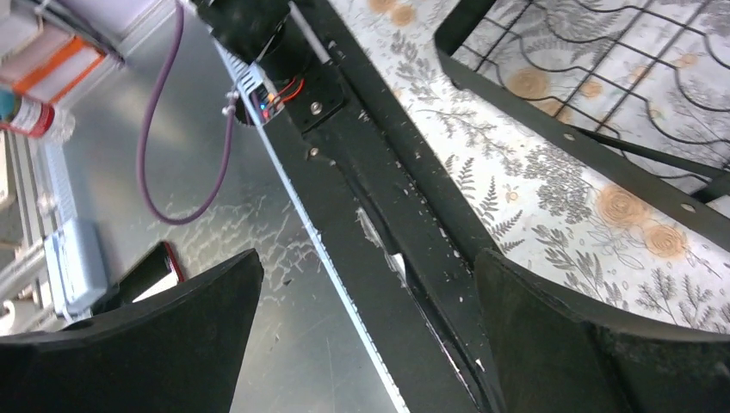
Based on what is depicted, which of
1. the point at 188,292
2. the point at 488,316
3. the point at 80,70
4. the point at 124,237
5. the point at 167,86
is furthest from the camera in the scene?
the point at 80,70

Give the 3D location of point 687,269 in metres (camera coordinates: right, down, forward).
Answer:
(0.259, 0.048, 0.299)

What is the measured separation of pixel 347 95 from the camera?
0.444 meters

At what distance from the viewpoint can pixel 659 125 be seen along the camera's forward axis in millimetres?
326

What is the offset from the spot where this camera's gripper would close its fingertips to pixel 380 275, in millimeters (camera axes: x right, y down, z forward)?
(14, 48, 234)

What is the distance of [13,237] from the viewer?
2.038 ft

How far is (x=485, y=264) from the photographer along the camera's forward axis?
0.135 metres

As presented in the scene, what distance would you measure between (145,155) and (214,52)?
0.606 ft

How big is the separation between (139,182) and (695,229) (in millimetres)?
623

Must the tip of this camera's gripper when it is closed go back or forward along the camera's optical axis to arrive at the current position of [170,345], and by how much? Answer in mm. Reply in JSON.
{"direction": "back", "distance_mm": 67}

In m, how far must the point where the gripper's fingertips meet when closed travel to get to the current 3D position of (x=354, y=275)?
0.249

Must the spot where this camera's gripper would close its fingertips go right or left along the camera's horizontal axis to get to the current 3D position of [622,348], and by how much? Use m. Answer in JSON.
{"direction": "right", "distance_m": 0.044}

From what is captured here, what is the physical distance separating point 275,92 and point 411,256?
279 mm

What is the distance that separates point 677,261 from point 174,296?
1.207 feet

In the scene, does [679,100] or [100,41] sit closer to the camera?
[679,100]

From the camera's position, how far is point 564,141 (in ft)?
1.022

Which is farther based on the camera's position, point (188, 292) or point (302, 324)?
point (302, 324)

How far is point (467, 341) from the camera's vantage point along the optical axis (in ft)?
1.130

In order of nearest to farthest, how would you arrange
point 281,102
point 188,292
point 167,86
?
point 188,292 → point 281,102 → point 167,86

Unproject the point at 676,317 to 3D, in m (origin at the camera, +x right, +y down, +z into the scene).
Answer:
(0.247, 0.085, 0.295)

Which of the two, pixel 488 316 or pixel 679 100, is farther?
pixel 679 100

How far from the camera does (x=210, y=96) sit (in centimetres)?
52.8

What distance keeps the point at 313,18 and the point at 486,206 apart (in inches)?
13.43

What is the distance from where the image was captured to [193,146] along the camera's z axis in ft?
1.700

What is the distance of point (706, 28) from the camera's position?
0.329 meters

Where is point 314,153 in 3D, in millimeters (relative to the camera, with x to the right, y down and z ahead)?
(-64, -68, 441)

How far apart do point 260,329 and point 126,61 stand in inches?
20.21
